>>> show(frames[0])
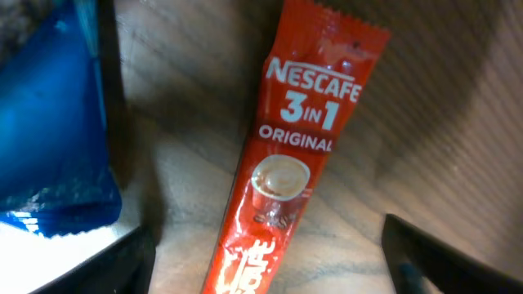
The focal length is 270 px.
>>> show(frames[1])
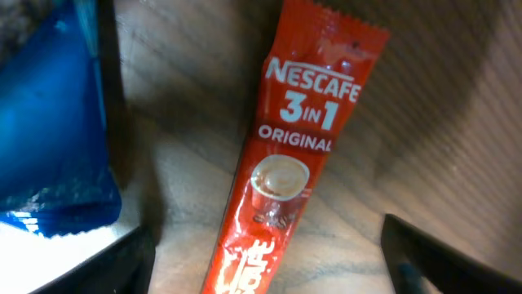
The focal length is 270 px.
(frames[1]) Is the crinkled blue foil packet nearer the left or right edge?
left
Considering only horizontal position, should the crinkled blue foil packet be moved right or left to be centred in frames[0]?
right
